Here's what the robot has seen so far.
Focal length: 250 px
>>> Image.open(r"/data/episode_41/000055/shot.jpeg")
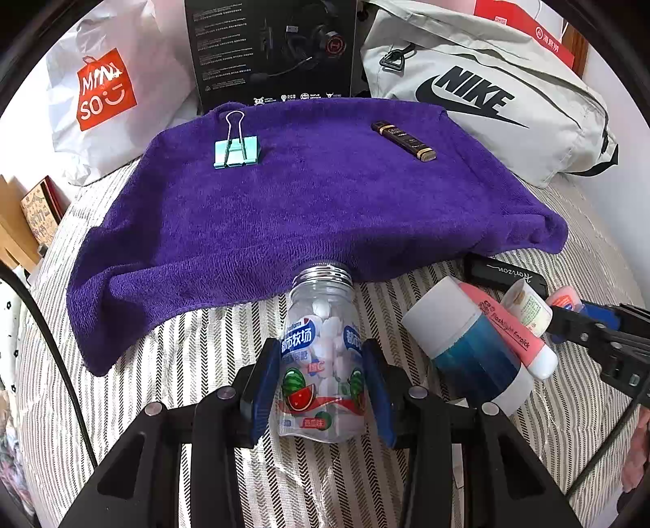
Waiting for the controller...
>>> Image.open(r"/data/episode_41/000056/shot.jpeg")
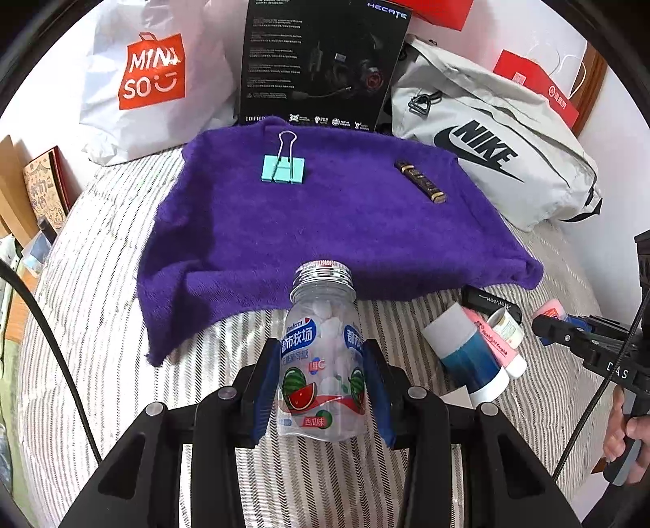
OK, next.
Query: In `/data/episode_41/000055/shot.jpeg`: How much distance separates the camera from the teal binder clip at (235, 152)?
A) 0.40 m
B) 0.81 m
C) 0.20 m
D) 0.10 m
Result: C
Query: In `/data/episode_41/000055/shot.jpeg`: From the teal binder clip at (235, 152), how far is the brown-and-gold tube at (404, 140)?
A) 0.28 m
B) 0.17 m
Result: B
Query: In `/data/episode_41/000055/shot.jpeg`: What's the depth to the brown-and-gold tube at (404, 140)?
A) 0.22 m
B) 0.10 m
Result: A
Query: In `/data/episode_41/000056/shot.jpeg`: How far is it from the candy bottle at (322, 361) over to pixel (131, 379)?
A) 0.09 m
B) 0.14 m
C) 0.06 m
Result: B
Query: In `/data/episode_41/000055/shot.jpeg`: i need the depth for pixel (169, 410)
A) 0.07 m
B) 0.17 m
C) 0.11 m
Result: A
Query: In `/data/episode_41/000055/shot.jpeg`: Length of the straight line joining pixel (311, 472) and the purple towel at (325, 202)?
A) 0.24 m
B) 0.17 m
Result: B
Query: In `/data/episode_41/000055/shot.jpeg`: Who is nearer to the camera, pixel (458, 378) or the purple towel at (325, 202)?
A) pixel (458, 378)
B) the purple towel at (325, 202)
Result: A
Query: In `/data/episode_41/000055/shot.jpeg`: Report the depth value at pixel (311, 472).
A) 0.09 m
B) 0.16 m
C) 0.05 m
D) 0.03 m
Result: A
